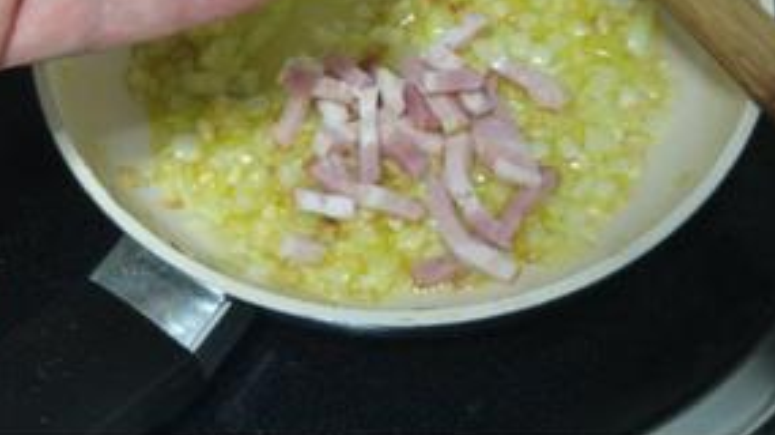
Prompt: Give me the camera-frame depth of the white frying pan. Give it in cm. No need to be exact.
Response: 57 cm

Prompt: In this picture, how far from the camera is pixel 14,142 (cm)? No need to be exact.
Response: 62 cm

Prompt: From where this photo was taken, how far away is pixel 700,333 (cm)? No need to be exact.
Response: 57 cm

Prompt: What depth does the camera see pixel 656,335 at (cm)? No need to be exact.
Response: 57 cm

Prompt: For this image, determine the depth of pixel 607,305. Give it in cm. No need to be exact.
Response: 58 cm

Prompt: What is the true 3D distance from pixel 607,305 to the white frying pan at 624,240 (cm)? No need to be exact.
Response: 2 cm

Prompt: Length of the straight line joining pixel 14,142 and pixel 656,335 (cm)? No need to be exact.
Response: 20 cm

